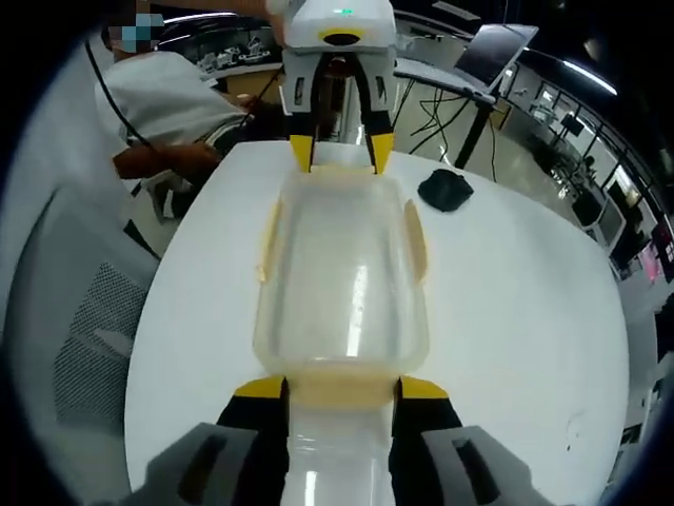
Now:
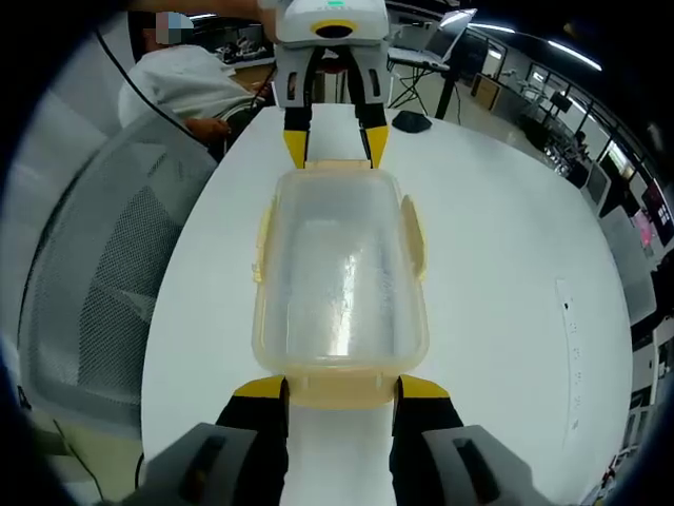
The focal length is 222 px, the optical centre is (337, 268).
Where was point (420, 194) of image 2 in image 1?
[449, 362]
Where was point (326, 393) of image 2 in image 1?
moved
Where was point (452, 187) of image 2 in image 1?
[493, 330]
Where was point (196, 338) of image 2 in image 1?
out of view
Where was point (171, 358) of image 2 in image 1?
out of view
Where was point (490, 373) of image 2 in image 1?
out of view
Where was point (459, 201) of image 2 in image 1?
[497, 358]
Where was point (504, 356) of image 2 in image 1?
out of view
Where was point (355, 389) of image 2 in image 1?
moved
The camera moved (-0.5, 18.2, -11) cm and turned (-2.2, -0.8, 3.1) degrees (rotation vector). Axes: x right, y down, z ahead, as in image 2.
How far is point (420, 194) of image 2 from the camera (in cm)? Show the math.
Match in image 1: (449, 362)
Lens distortion: too large to triangulate
Depth: about 28.9 cm
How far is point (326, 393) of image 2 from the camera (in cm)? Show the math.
Match in image 1: it moved, so can't triangulate
Depth: about 11.0 cm
